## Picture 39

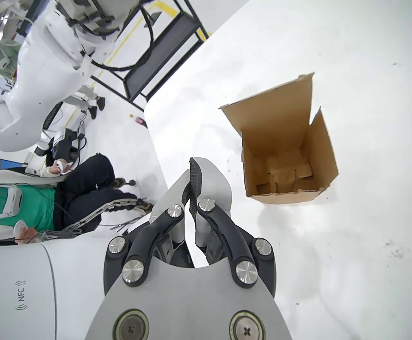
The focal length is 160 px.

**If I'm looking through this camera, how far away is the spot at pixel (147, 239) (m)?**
0.070 m

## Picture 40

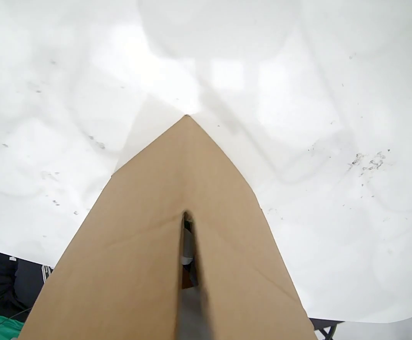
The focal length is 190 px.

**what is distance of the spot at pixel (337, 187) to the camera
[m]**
0.153 m

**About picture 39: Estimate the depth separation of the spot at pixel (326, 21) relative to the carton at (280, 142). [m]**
0.039 m

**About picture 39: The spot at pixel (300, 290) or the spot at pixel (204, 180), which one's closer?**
The spot at pixel (204, 180)

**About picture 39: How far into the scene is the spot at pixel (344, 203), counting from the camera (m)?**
0.200 m

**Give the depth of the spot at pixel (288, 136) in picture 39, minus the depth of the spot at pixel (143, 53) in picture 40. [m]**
0.113 m

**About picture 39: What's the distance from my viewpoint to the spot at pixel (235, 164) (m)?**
0.308 m

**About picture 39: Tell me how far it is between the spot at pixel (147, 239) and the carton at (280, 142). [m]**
0.218 m

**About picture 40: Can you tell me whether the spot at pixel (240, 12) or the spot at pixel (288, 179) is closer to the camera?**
The spot at pixel (240, 12)

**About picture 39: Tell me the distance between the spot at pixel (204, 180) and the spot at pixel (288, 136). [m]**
0.175 m

